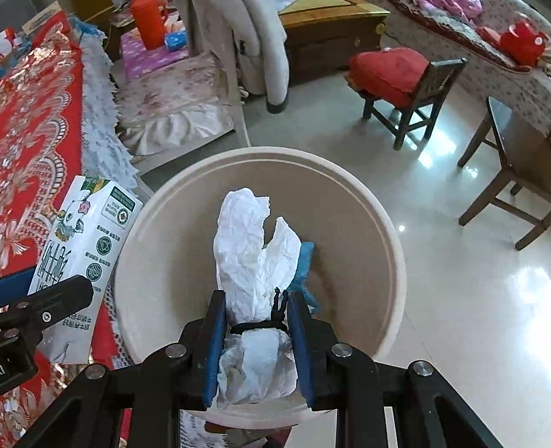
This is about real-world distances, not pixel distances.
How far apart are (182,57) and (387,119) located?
1.020 metres

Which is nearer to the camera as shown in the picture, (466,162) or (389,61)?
(389,61)

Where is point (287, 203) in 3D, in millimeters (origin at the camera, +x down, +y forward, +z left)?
(-25, 332, -15)

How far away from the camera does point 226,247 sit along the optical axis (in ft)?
0.384

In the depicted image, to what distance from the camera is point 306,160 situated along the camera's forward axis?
0.269 metres

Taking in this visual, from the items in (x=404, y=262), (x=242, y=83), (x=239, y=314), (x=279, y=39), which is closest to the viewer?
(x=239, y=314)

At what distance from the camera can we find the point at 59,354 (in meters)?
0.103

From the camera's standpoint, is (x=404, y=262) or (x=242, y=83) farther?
(x=242, y=83)

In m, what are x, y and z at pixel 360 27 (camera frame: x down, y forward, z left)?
(-1.115, 1.186, -0.513)

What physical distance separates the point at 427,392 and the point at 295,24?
1423mm

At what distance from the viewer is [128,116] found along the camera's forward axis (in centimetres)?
69.3

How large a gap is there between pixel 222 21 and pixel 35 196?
52.3cm

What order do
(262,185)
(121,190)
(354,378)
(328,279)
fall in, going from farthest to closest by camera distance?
(328,279), (262,185), (121,190), (354,378)

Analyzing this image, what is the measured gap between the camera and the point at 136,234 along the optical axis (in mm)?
243

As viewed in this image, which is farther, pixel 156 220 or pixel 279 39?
pixel 279 39

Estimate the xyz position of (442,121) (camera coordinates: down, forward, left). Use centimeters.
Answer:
(-59.7, 127.2, -98.7)

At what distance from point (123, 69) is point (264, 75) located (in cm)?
92.9

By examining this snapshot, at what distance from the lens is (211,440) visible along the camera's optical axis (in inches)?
8.31

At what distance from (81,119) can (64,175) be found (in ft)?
0.493

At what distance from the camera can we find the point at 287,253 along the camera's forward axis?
12.3 cm

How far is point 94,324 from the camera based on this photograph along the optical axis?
0.128m

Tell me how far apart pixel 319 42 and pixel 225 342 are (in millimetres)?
1526

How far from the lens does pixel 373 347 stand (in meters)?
0.194
